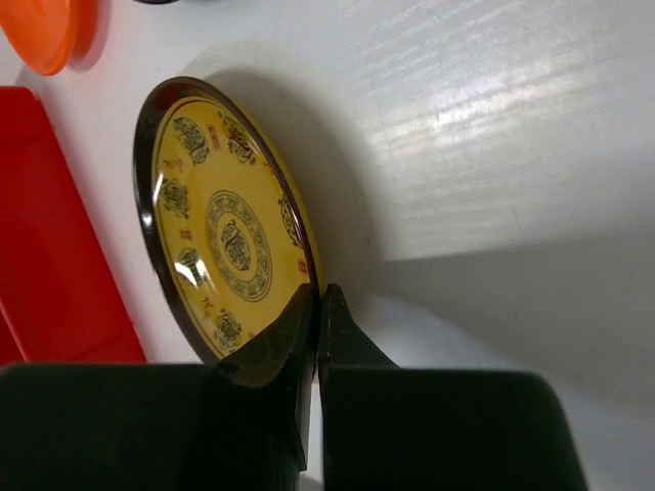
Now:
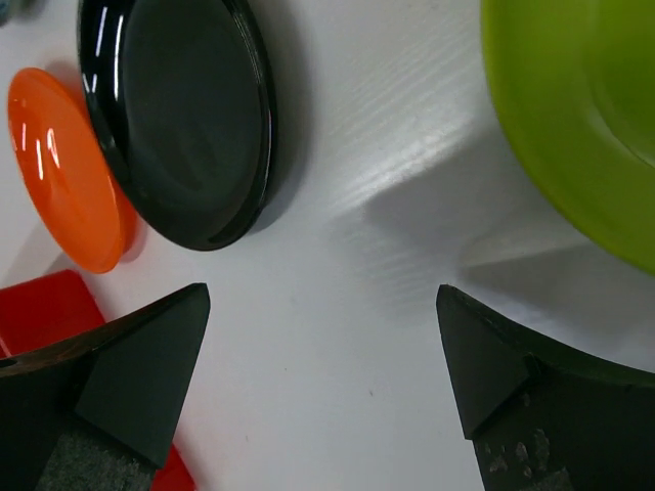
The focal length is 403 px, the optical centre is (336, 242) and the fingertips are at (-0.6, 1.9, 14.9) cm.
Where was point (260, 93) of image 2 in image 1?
out of view
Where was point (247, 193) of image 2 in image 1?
out of view
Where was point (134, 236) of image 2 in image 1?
[94, 32]
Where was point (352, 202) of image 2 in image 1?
out of view
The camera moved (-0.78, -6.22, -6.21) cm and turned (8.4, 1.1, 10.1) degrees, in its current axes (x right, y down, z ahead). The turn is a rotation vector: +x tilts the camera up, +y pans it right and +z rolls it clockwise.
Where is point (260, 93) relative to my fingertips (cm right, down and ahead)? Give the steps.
Same point in image 1: out of view, so can't triangulate
Depth ≈ 16.3 cm
Right of the camera = (x - centre x) · depth / focal length = (260 - 336) · 16.3 / 403 = -3.1 cm
Down from the camera = (y - centre y) · depth / focal length = (93 - 242) · 16.3 / 403 = -6.0 cm
Offset = (right, down, depth) - fingertips = (-3.1, -6.0, 16.3) - (-0.6, 1.9, 14.9) = (-2.5, -7.9, 1.4) cm
Is that point where the fingertips would close? no
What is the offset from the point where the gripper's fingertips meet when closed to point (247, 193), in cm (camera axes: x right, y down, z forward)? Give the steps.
Same point in image 1: out of view, so can't triangulate
Depth ≈ 19.3 cm
Right of the camera = (x - centre x) · depth / focal length = (247 - 336) · 19.3 / 403 = -4.3 cm
Down from the camera = (y - centre y) · depth / focal length = (193 - 242) · 19.3 / 403 = -2.3 cm
Offset = (right, down, depth) - fingertips = (-4.3, -2.3, 19.3) - (-0.6, 1.9, 14.9) = (-3.7, -4.2, 4.4) cm
Is that point where the fingertips would close? no
